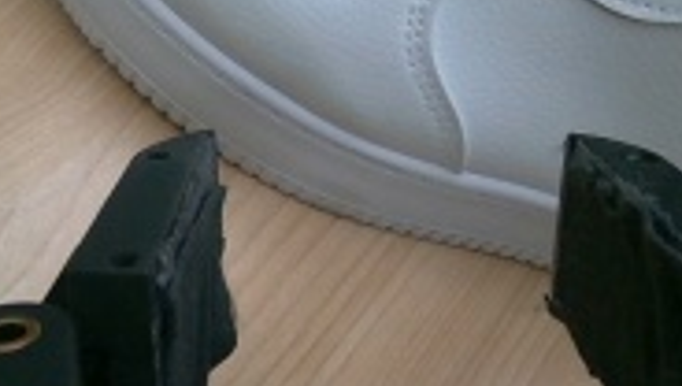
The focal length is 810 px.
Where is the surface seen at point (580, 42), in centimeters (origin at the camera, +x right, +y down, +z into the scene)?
(4.8, -3.1, 16.5)

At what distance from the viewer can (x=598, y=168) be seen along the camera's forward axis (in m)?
0.096

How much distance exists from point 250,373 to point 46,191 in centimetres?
6.2

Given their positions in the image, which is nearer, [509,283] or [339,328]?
[339,328]

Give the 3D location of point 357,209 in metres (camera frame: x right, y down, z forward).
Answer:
(0.004, 0.004, 0.200)

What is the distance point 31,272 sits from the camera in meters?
0.172

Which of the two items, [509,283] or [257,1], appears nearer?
[257,1]

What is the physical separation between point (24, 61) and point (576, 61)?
12.7 centimetres

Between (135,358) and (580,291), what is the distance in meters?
0.055

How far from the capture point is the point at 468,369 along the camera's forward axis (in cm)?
20.2

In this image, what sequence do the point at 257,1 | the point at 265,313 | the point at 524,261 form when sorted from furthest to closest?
the point at 524,261 → the point at 265,313 → the point at 257,1

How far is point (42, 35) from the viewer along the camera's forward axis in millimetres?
196

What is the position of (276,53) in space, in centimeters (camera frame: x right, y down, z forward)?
(-1.4, -3.0, 17.1)

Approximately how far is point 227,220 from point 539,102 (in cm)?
7.7

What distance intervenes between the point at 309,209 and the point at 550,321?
2.82 inches

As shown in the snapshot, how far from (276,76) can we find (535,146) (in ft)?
0.191

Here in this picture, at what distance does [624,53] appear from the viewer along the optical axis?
0.163 m

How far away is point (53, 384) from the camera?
0.064 m

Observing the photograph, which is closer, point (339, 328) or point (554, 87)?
point (554, 87)

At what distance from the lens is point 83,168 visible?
0.186 meters

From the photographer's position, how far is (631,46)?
162 mm

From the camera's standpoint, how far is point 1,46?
0.190 metres

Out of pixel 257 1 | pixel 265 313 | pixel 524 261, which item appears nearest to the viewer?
pixel 257 1
